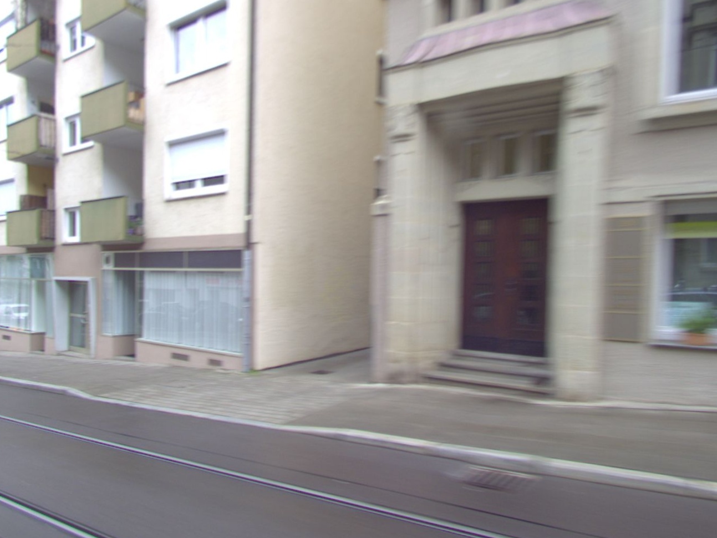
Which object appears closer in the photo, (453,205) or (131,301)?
(453,205)

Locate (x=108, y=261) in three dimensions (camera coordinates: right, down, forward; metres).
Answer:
(-6.50, -0.20, 14.05)

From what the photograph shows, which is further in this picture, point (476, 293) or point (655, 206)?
point (476, 293)

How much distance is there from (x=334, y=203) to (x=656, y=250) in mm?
7368

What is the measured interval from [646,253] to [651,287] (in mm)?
411

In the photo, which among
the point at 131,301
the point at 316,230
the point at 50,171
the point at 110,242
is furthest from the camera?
the point at 50,171

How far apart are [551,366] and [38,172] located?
16674mm

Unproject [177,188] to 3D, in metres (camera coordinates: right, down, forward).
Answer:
(-4.29, -1.84, 12.90)

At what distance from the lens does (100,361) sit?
44.0ft

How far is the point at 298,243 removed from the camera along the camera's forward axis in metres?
11.9

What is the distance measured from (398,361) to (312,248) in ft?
14.4

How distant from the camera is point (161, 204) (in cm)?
1283

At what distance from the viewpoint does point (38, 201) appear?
17.4 metres

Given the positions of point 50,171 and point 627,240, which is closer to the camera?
point 627,240

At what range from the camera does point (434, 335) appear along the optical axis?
887 centimetres

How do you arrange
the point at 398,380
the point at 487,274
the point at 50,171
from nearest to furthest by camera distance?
1. the point at 398,380
2. the point at 487,274
3. the point at 50,171

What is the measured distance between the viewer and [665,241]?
23.8 feet

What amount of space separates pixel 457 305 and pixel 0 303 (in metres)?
17.1

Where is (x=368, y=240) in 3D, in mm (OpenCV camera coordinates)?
(231, -683, 14089)

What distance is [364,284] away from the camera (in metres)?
14.0

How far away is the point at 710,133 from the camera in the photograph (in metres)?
6.81

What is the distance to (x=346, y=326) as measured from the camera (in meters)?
13.4

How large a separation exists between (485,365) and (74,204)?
1242 cm
